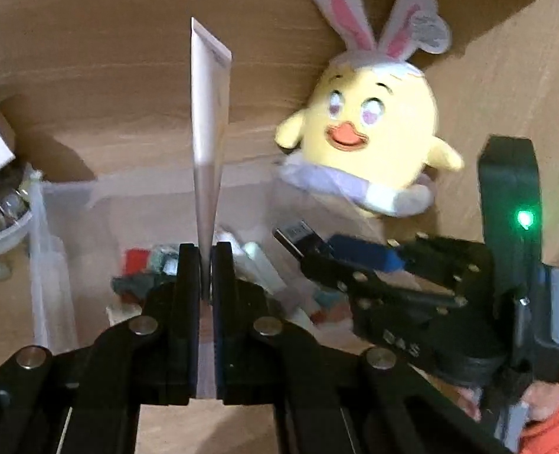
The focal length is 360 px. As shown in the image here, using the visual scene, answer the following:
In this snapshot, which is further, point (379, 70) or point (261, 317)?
point (379, 70)

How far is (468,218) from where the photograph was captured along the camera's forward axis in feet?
1.295

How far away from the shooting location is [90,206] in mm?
249

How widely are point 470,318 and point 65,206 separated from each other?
0.895ft

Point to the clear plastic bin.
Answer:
(54,254)

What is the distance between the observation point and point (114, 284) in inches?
9.84

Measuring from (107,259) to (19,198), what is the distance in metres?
0.092

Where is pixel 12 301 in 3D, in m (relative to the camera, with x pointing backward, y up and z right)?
(-0.225, -0.069, -0.202)

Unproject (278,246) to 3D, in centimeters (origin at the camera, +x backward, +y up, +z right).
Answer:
(-35.3, -1.9, -0.1)

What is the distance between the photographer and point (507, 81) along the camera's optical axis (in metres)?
0.309

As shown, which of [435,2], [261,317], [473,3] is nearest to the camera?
[261,317]

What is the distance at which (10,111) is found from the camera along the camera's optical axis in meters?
0.235

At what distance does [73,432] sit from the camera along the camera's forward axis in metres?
0.048

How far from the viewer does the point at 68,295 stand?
245 millimetres

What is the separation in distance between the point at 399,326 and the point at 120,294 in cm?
19.3

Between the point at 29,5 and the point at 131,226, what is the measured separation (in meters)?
0.202

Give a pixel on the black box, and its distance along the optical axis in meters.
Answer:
(299, 239), 0.258 meters

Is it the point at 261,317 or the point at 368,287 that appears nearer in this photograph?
the point at 261,317

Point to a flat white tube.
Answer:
[208,112]

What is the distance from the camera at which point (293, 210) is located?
1.245 feet
